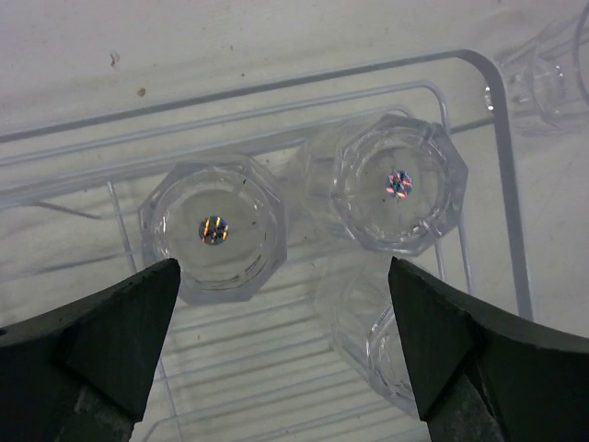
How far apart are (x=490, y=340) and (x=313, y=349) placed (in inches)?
8.67

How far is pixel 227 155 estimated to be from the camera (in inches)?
10.19

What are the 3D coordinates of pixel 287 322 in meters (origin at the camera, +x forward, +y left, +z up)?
(0.276, 0.010, -0.076)

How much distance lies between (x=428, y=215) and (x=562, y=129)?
20.4cm

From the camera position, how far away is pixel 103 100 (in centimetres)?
24.6

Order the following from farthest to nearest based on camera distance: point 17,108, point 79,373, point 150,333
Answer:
point 17,108 → point 150,333 → point 79,373

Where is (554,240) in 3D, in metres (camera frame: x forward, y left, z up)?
(0.294, -0.211, -0.014)

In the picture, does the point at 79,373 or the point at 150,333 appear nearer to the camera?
the point at 79,373

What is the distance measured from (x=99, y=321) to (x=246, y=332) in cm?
19.1

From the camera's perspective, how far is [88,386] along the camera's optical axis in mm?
88

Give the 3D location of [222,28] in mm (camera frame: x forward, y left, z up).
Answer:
(249, 55, 137)

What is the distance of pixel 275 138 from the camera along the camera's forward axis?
26.1cm

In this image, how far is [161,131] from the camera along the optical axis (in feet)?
0.83

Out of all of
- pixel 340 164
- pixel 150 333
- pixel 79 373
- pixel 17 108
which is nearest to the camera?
pixel 79 373

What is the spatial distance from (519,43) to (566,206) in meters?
0.14

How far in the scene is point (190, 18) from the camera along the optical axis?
0.25 m

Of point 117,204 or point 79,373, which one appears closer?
point 79,373

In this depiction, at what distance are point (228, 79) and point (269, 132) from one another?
4.6cm

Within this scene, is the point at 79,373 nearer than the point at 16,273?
Yes

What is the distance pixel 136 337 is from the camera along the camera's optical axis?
0.367 feet

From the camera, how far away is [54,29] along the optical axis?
23.8 centimetres

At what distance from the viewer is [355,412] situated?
291 millimetres

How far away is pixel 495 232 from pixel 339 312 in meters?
0.14
